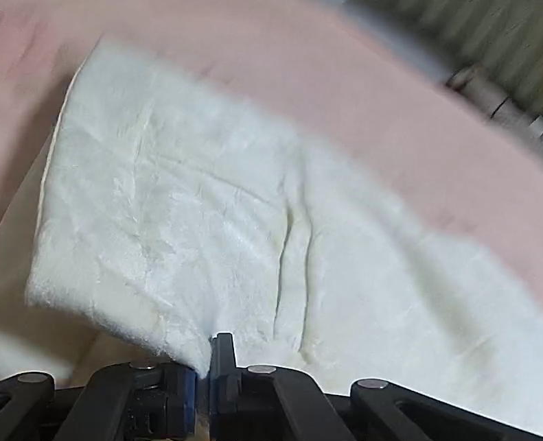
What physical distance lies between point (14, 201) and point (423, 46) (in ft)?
4.985

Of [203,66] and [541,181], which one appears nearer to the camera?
[203,66]

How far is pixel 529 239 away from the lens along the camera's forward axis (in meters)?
0.538

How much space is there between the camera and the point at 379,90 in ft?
1.912

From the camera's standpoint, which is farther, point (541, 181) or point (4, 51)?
point (541, 181)

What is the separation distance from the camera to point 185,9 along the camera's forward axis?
436 mm

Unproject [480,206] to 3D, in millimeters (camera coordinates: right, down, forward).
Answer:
(221, -15, 511)

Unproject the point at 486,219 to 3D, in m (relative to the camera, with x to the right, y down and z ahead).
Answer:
(0.224, -0.001, 0.499)

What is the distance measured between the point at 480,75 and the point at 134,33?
1321 mm

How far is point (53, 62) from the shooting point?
25.6cm

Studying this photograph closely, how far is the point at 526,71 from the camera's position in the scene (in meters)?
1.425

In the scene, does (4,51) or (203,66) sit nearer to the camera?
(4,51)

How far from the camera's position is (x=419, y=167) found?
1.601 feet

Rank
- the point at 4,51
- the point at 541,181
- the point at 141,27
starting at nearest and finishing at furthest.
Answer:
the point at 4,51, the point at 141,27, the point at 541,181

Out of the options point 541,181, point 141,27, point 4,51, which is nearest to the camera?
point 4,51

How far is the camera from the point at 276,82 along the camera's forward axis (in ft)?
1.420

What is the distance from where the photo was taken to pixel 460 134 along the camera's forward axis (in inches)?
25.60

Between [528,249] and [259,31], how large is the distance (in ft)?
1.215

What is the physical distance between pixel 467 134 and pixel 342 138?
320mm

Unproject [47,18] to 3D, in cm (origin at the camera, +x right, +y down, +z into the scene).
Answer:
(-13.8, -13.0, 28.4)

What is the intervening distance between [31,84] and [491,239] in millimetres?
424

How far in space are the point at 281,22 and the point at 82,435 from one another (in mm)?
558

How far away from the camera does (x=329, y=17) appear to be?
2.285ft
